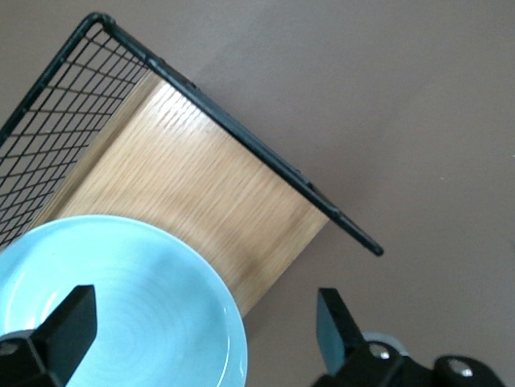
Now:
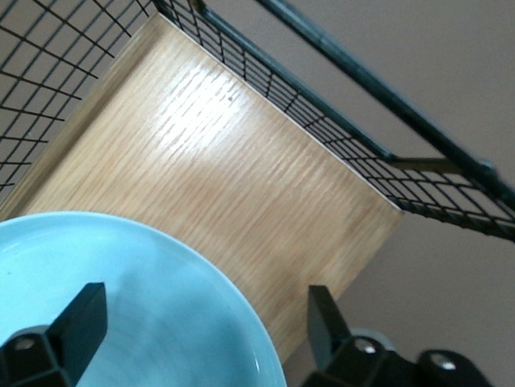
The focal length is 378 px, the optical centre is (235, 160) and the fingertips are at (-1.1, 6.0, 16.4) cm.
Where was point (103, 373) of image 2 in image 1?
[121, 321]
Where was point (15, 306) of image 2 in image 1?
[58, 277]
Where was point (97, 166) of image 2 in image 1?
[113, 179]
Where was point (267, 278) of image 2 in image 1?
[234, 257]
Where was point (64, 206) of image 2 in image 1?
[90, 207]
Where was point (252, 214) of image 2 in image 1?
[224, 213]
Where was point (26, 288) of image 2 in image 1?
[65, 264]
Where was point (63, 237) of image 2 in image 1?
[91, 230]
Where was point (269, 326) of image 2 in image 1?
[235, 290]
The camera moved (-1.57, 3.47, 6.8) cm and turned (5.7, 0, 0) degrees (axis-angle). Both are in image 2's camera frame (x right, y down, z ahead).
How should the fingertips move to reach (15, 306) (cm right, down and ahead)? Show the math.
Match in image 1: (58, 277)
Lens distortion: small
Without the rotation = (58, 277) rotated by (-5.7, 0, 0) degrees = (51, 320)
Parallax in x = 51 − 15 = 36 px
Pixels from centre = 51 − 235 = -184 px
Depth = (focal length × move right − pixels from centre × move ahead) / parallax = (378 × (-1.57) − (-184) × 6.8) / 36 = (-593.46 − (-1251.2)) / 36 = 657.74 / 36 = 18.3 cm
Right of the camera = (x − centre x) × depth / focal length = (15 − 235) × 18.3 / 378 = -10.7 cm
Down from the camera = (y − centre y) × depth / focal length = (306 − 160) × 18.3 / 378 = 7.1 cm
Offset = (right, down, depth) − fingertips = (-10.7, 7.1, 18.3) − (-1.1, 6.0, 16.4) = (-9.6, 1.1, 1.9) cm
Is that point where the fingertips would close? no
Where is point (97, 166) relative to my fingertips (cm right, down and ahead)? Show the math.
Match in image 1: (113, 179)
Lens distortion: small
Without the rotation = (113, 179) rotated by (-5.7, 0, 0) degrees = (112, 217)
Parallax in y = 217 − 166 = 51 px
Pixels from centre = 217 − 160 = 57 px
Depth = (focal length × move down − pixels from centre × move ahead) / parallax = (378 × 3.47 − 57 × 6.8) / 51 = (1311.66 − 387.6) / 51 = 924.06 / 51 = 18.1 cm
Right of the camera = (x − centre x) × depth / focal length = (97 − 235) × 18.1 / 378 = -6.6 cm
Down from the camera = (y − centre y) × depth / focal length = (166 − 160) × 18.1 / 378 = 0.3 cm
Offset = (right, down, depth) − fingertips = (-6.6, 0.3, 18.1) − (-1.1, 6.0, 16.4) = (-5.5, -5.7, 1.7) cm
Is that point where the fingertips would close? no
